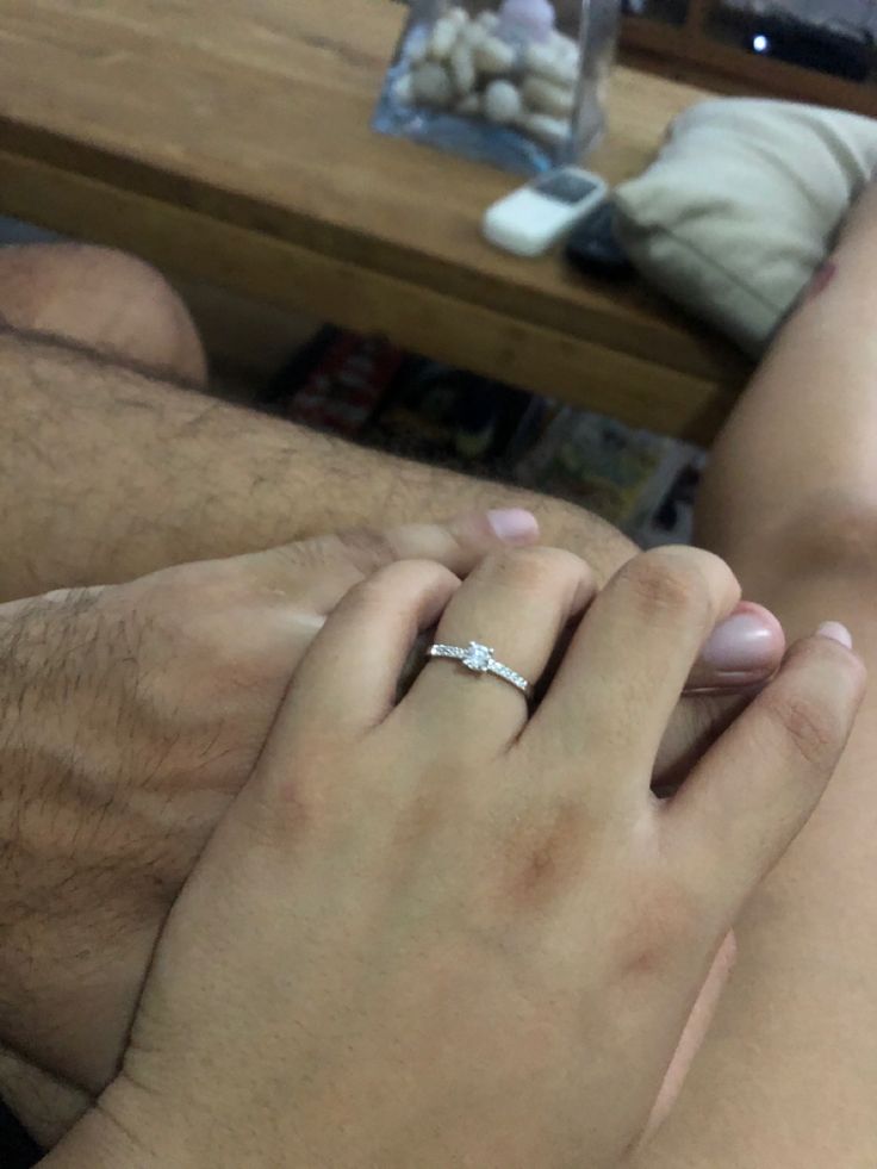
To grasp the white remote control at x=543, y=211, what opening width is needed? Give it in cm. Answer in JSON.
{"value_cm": 5}

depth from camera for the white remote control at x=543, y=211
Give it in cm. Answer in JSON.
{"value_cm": 137}

